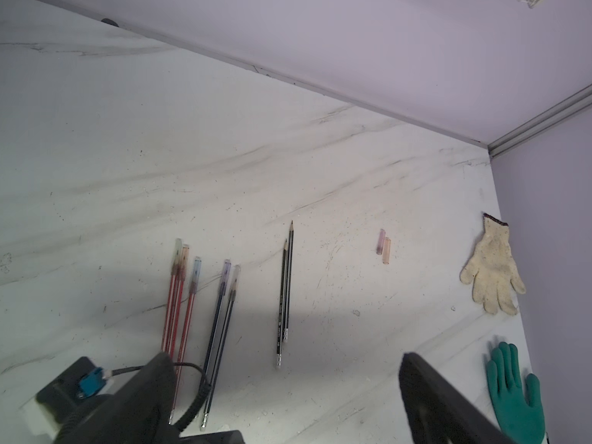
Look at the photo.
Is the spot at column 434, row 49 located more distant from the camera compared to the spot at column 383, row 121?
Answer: no
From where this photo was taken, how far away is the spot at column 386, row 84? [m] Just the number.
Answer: 0.589
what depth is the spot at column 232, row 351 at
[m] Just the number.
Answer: 0.375
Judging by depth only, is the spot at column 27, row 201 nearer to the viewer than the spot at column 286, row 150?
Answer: yes
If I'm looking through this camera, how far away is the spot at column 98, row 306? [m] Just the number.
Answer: 0.338
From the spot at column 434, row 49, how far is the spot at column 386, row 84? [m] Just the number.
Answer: 0.106
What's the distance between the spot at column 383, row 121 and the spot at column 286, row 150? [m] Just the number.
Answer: 0.270
